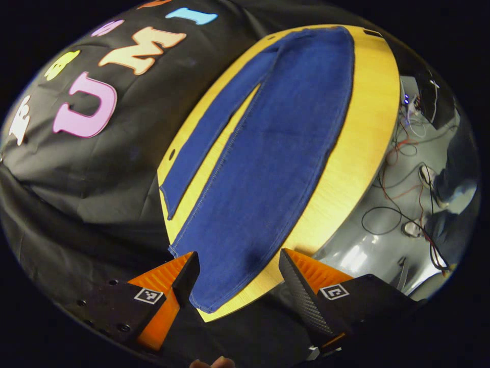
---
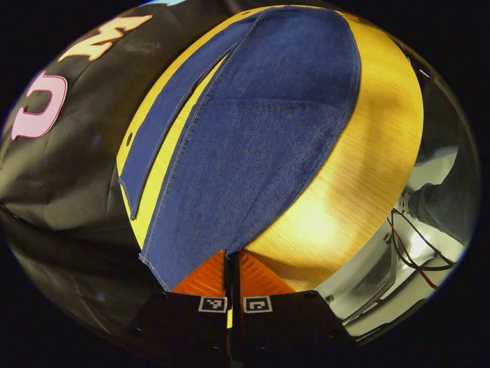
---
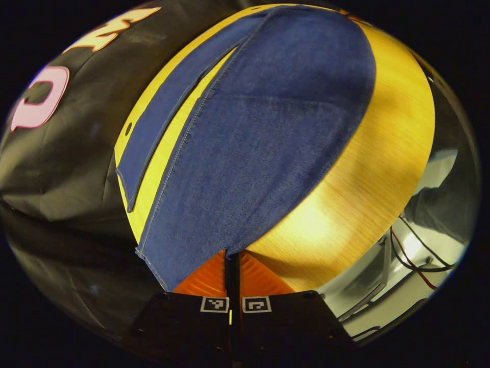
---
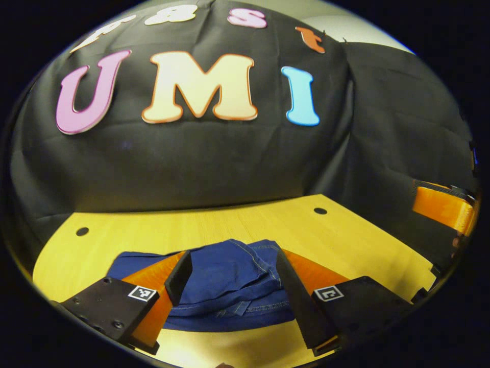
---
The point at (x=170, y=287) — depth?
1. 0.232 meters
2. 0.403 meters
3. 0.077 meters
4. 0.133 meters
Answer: 3
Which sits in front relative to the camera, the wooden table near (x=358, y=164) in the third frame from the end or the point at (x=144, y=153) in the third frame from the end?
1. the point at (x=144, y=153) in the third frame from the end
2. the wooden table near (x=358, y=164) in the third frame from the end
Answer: 2
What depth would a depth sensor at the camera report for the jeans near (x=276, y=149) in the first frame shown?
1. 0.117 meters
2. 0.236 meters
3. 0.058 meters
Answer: 2
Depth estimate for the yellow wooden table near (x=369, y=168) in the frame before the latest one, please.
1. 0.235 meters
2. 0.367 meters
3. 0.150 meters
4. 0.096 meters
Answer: 4
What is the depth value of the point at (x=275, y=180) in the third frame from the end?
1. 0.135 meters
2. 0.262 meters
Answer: 1
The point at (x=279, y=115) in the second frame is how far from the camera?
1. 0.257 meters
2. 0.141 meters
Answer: 2
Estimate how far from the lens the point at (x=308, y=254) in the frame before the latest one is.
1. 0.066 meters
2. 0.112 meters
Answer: 2
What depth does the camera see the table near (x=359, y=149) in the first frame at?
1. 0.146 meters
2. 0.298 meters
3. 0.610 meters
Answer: 1
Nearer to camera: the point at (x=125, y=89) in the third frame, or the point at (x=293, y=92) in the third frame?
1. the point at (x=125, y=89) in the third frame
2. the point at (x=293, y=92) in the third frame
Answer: 2
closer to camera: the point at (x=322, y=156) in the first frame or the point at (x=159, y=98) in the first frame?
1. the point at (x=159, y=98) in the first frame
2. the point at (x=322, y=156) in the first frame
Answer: 2
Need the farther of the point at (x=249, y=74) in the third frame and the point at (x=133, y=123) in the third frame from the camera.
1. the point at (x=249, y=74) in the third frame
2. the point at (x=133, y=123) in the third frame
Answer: 2
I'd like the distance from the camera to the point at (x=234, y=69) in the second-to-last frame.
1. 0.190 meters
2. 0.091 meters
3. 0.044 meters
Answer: 1
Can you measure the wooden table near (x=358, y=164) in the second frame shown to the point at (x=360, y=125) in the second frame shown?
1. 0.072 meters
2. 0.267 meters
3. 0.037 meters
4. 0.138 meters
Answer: 3
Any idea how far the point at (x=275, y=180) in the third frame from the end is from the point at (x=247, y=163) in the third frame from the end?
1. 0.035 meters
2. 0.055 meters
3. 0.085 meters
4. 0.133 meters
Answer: 1
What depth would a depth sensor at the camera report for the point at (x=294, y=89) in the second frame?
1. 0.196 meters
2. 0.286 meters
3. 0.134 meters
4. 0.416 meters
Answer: 3
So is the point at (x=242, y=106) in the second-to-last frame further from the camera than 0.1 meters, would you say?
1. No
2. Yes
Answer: 2
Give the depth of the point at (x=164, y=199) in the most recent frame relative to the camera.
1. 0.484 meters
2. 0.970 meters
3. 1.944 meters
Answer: 1
